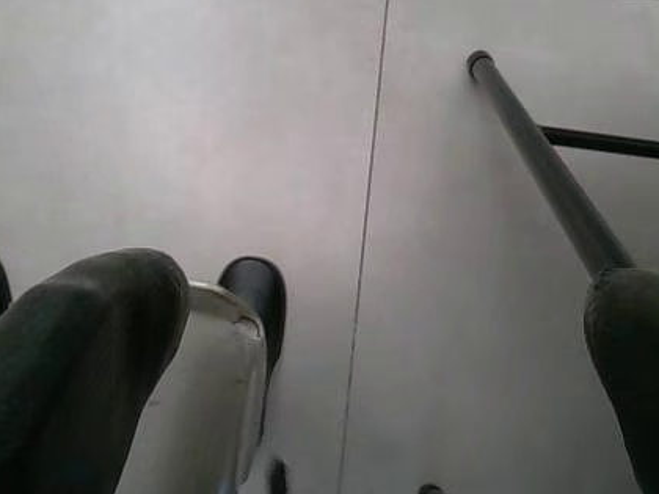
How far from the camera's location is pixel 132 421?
0.300 feet

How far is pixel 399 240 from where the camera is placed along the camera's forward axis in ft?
2.105

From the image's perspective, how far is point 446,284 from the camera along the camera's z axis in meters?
0.644

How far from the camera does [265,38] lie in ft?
2.075

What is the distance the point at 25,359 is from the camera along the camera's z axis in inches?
2.49

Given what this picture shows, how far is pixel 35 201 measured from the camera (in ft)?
2.050

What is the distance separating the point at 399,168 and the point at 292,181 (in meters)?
0.108

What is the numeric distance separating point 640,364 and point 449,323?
571 millimetres

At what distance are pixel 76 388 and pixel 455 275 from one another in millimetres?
598

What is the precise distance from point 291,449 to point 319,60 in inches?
15.53

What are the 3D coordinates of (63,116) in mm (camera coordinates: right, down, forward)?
(-262, -128, 625)

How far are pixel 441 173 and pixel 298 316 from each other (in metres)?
0.203

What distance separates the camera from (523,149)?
460 mm

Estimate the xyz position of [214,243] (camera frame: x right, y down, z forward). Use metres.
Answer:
(-0.115, -0.003, 0.635)

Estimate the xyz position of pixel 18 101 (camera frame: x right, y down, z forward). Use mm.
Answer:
(-306, -143, 623)

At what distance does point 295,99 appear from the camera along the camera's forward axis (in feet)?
2.083

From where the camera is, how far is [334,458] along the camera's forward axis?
652mm

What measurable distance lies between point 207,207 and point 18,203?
18.5 centimetres
